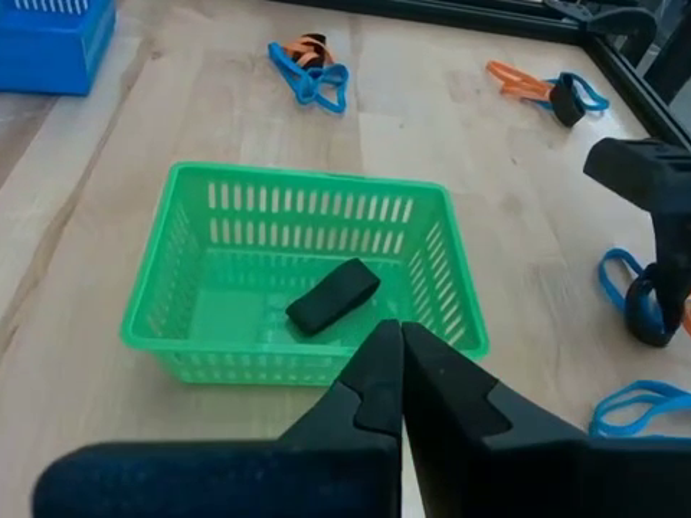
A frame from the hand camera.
* **the green basket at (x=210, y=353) left/right from fingers:** Left by 68 mm.
* **the green basket depth along approach from fingertips:** 62 mm.
